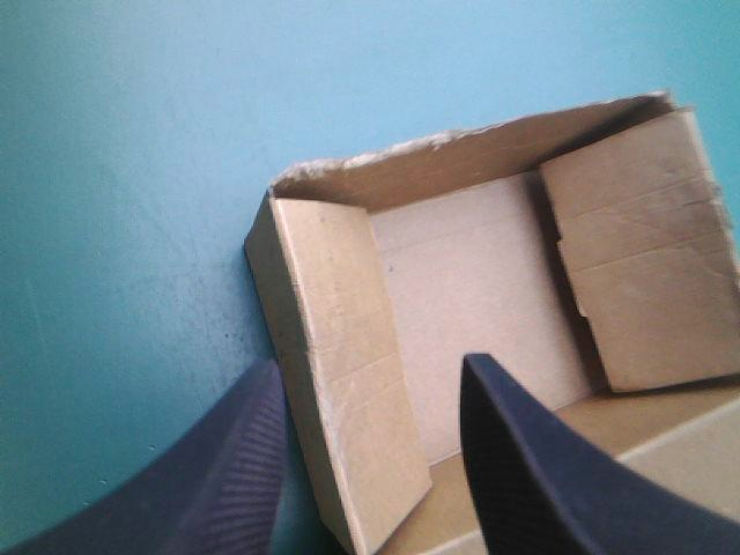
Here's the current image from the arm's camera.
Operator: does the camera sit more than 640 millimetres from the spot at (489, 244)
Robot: Nope.
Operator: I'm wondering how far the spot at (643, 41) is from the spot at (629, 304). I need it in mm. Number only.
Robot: 270
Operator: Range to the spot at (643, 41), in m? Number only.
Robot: 0.527
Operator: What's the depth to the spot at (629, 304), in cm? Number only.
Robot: 40.2
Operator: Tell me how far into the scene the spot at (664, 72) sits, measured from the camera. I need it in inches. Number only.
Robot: 20.8
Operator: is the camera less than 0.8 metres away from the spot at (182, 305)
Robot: Yep.
